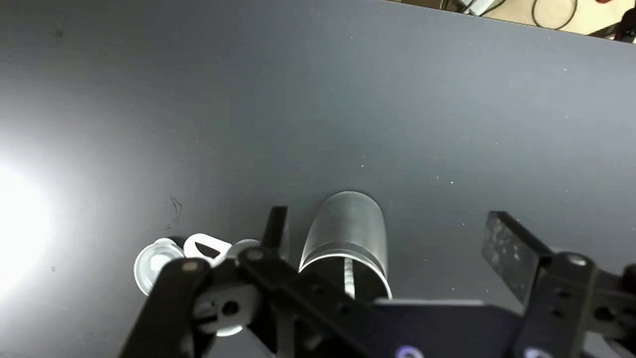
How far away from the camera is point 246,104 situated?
19.82 inches

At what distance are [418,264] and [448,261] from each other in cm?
4.1

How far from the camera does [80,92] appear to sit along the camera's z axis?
1.735ft

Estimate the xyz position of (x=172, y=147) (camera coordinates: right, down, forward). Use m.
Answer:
(-0.212, -0.048, 0.526)

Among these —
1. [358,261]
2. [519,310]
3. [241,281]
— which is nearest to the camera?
[241,281]

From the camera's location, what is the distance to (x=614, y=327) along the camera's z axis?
0.374 feet

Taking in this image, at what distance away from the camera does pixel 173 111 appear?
0.517 m

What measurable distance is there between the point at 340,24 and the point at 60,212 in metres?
0.503

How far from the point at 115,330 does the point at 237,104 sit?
416 mm

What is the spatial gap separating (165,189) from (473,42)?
46.8 centimetres

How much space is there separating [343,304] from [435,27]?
18.04 inches

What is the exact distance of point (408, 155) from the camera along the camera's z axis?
49.0 cm

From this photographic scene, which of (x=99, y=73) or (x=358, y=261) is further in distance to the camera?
(x=99, y=73)

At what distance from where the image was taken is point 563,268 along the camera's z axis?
0.111 m

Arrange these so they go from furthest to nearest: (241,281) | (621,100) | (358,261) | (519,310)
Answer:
(519,310) > (621,100) > (358,261) > (241,281)

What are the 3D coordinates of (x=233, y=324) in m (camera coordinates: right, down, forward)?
(-0.028, 0.046, 0.116)

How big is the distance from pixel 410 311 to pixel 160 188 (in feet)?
1.687

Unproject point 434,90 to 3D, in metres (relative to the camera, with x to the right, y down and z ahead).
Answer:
(0.148, -0.117, 0.473)

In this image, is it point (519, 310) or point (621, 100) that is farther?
point (519, 310)

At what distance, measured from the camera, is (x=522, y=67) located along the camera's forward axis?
0.458 meters

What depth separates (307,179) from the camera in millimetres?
510

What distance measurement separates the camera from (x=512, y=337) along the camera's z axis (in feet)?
0.252
